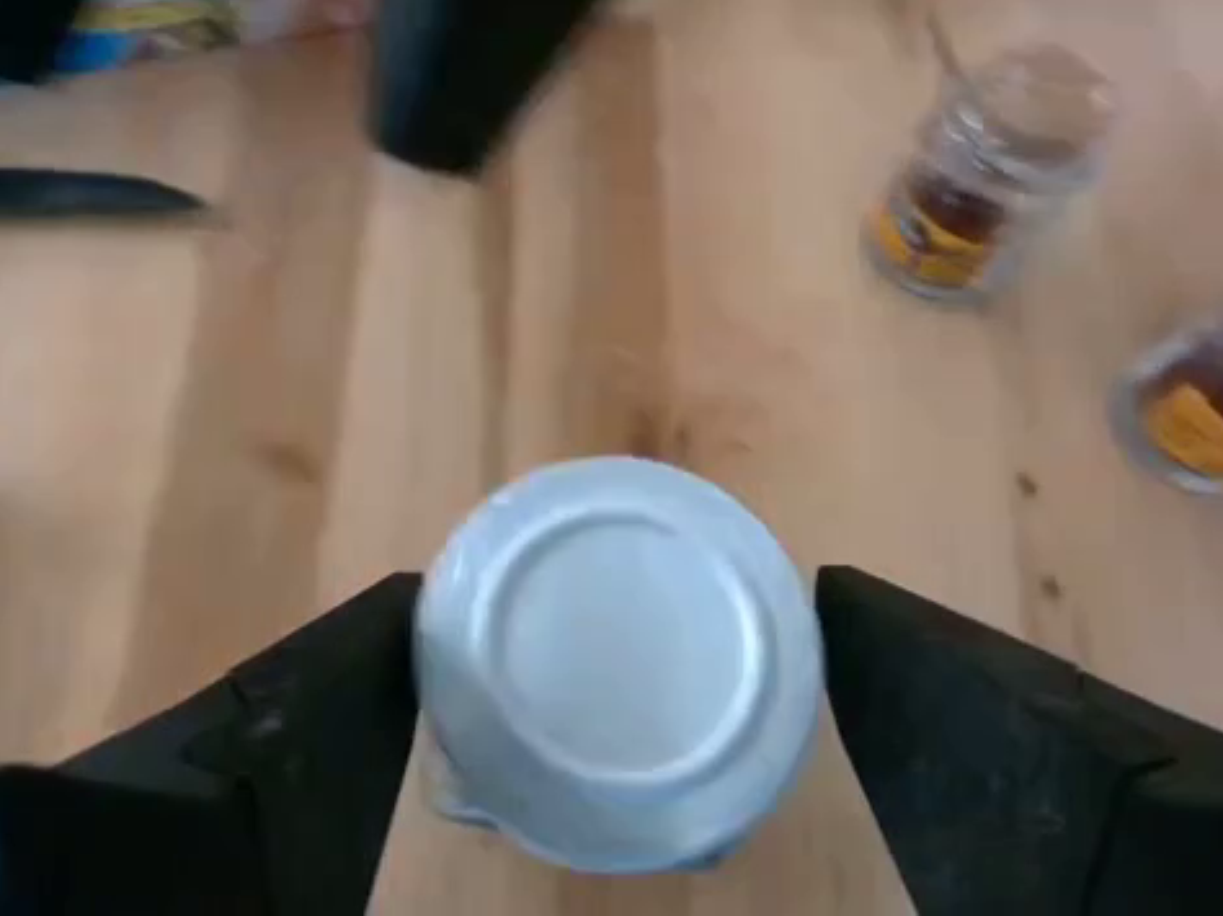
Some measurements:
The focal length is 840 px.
Checking the white lid against the jar seen at x=1012, y=130, the one with less depth is the white lid.
The jar seen at x=1012, y=130 is roughly 3.8 centimetres across.
